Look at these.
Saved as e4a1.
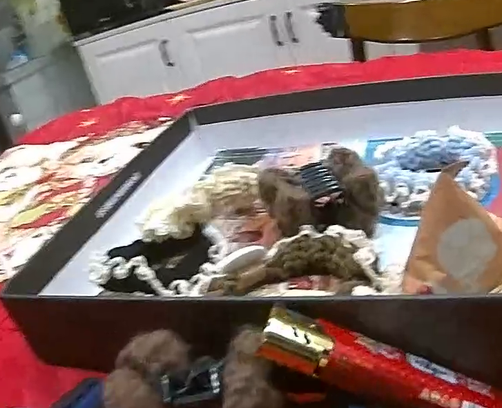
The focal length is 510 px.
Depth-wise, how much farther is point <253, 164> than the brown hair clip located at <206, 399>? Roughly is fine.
Just about 8 inches.
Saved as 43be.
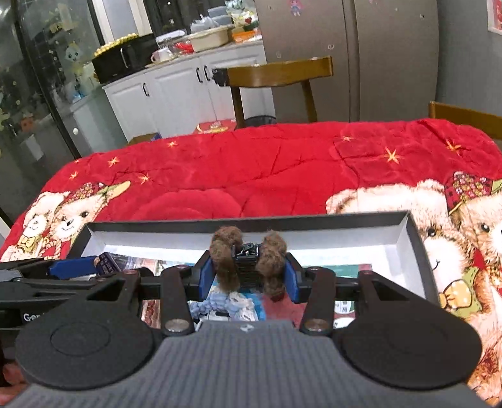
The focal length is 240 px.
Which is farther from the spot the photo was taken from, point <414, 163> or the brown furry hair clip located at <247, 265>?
Point <414, 163> lies farther out.
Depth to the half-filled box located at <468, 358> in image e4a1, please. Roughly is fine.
Looks like 5 inches.
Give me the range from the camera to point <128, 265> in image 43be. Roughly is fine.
It's about 8 inches away.
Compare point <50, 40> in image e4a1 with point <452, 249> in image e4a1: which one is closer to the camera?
Point <452, 249> in image e4a1 is closer.
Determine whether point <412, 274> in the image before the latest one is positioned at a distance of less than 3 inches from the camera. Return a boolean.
False
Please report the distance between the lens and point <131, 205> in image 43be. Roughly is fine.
Looks like 12 inches.
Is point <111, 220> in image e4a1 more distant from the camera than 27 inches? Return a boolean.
False
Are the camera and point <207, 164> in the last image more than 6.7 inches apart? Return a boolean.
True
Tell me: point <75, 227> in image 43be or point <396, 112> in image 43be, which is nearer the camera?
Should be point <75, 227> in image 43be.
